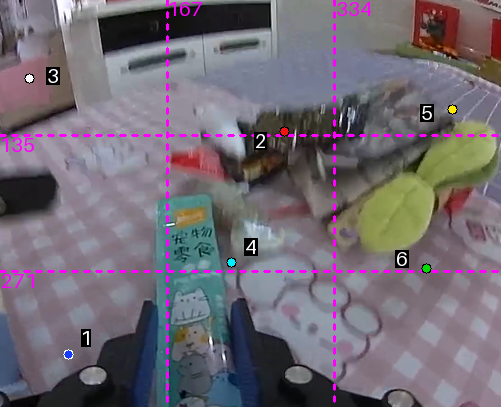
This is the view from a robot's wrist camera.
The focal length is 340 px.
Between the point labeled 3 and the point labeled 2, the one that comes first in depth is the point labeled 2.
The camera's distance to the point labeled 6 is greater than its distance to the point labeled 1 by 56 millimeters.
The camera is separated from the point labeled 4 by 181 millimeters.
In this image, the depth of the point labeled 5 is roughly 461 millimeters.
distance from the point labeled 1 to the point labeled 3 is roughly 2850 millimeters
